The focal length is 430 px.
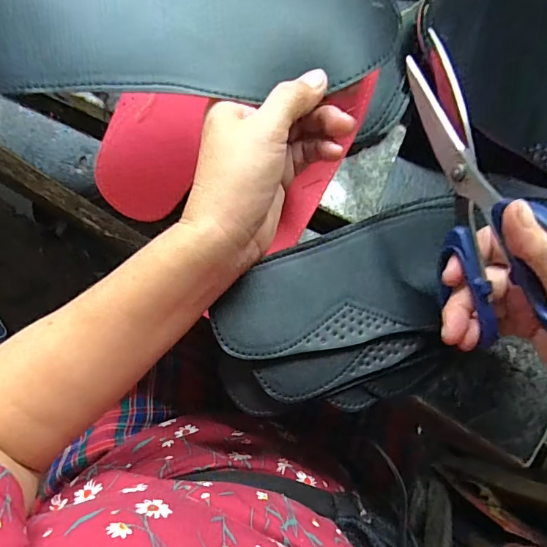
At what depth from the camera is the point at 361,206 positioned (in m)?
0.35

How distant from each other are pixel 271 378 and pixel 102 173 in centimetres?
19.4

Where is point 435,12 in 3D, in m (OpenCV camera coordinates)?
(0.104, -0.167, 0.345)

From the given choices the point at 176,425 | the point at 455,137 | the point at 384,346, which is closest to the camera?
the point at 455,137

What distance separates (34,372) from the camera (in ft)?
0.77

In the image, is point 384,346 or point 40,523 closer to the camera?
point 40,523

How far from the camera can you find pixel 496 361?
1.169 ft

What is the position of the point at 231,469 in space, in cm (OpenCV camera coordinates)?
(-3.6, 16.7, 33.5)

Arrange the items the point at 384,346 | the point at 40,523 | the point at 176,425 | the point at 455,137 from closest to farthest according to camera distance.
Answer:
the point at 40,523 → the point at 455,137 → the point at 384,346 → the point at 176,425

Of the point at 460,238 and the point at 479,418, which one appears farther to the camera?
the point at 479,418

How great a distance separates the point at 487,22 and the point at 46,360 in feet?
1.28

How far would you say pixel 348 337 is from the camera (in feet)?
1.04

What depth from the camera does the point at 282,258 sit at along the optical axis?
32.3 centimetres

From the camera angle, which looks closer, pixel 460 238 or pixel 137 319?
pixel 137 319

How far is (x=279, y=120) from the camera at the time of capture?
25.4cm

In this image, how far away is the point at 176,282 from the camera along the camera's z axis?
0.25 m

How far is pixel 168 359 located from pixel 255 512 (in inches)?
9.52

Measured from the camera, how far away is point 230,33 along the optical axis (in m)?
0.27

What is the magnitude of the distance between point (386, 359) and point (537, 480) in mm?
748

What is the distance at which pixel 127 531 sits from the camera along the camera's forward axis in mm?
191

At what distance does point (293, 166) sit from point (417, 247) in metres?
0.11

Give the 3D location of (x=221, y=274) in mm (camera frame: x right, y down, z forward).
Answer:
(-33, 3, 259)

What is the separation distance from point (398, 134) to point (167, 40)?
0.616 feet
